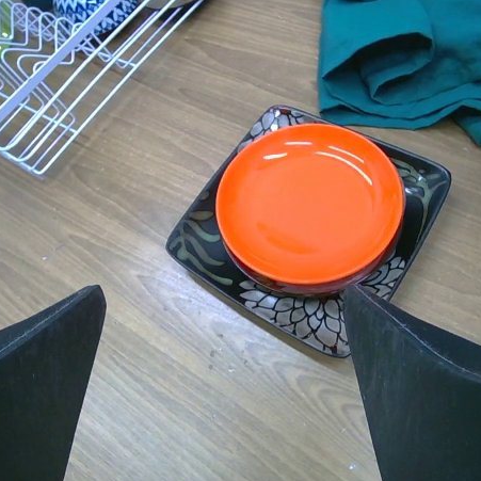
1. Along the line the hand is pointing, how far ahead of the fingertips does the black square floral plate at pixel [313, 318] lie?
86 mm
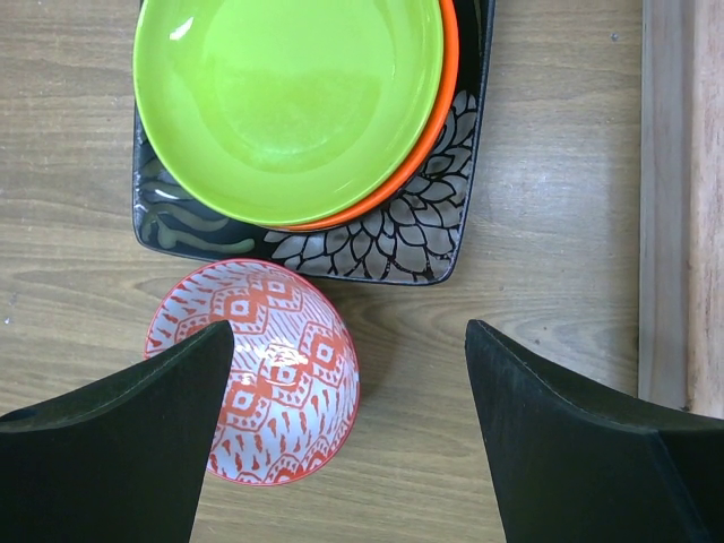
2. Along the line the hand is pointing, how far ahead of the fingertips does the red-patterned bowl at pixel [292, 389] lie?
38 mm
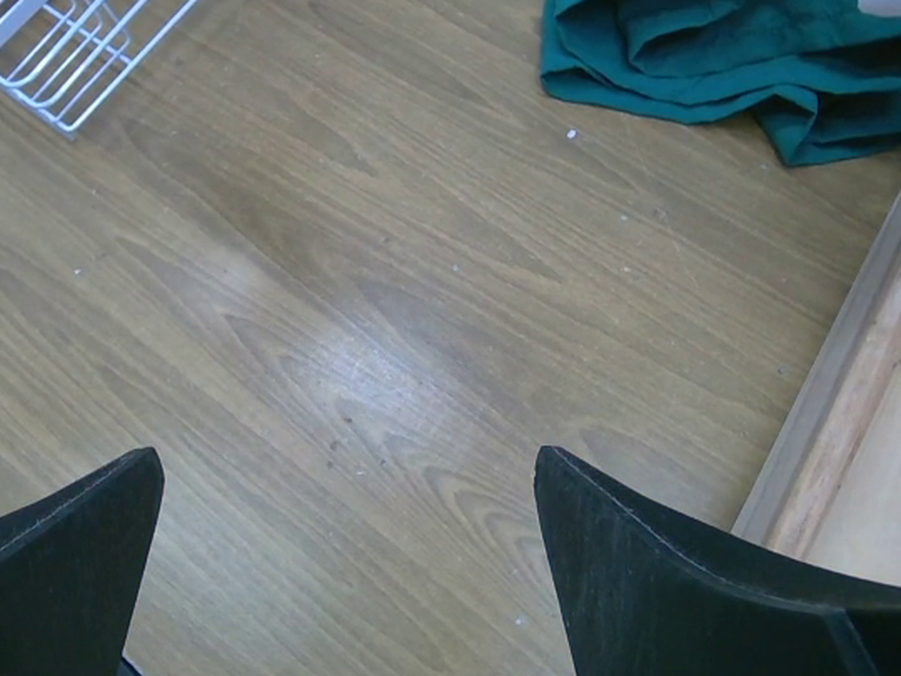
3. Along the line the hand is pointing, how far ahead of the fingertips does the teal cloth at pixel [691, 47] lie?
319 mm
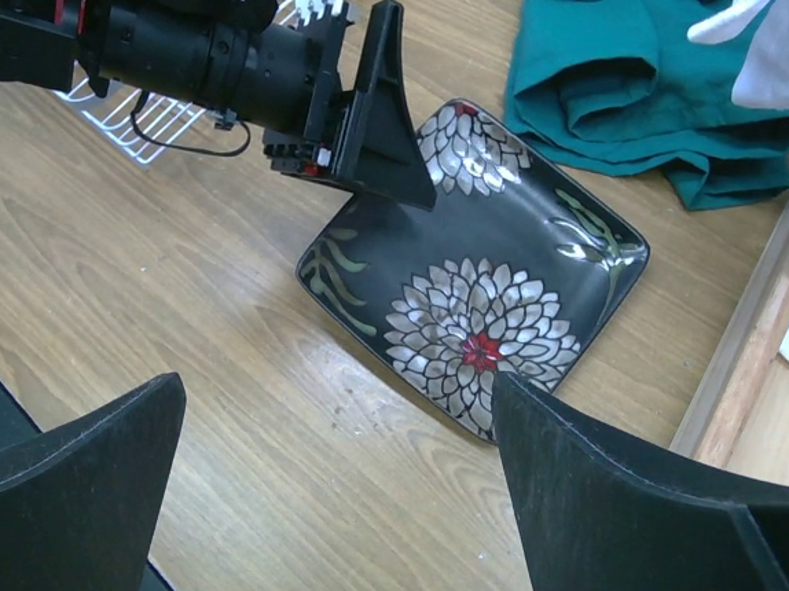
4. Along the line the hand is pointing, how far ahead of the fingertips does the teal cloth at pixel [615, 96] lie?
315 mm
